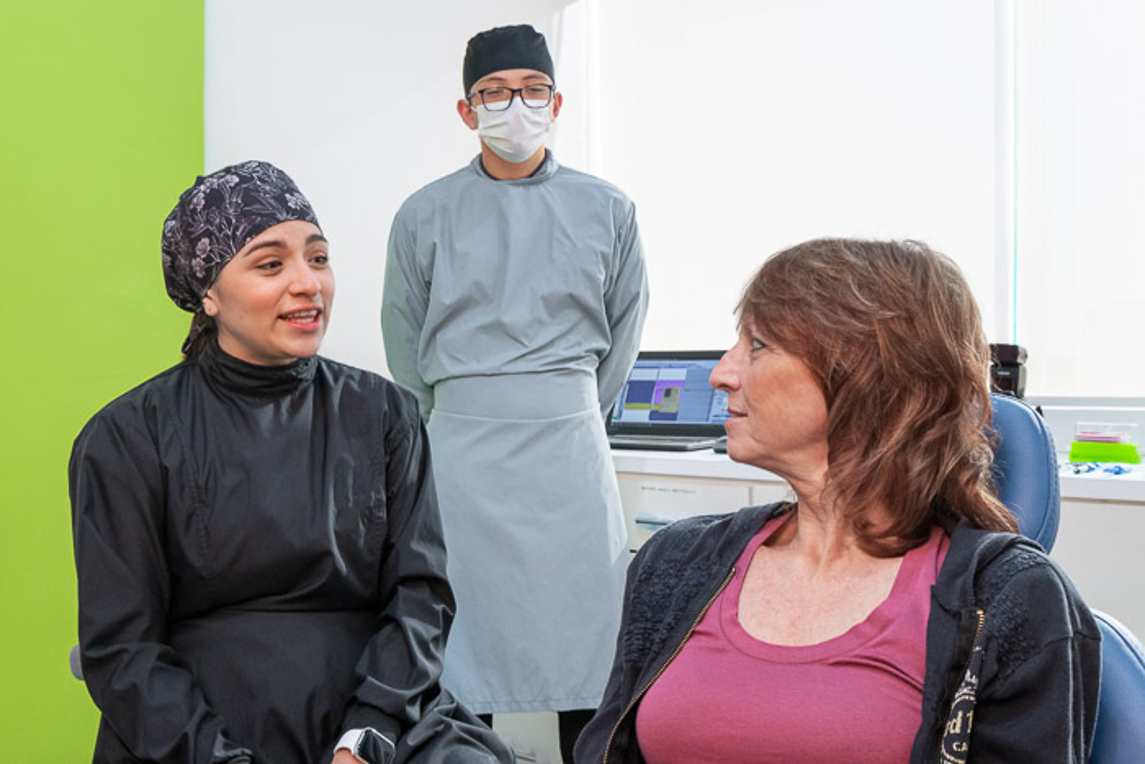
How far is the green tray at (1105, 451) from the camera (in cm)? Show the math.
Edges: (1069, 451), (1139, 453)
Physical span: about 14.9 cm
Span in the image = sqrt((1139 - 1069)^2 + (453 - 451)^2) = 70 px
Focal length: about 1070 px
Distance from the camera = focal length * physical span / span in the image = 1070 * 14.9 / 70 = 227.8 cm
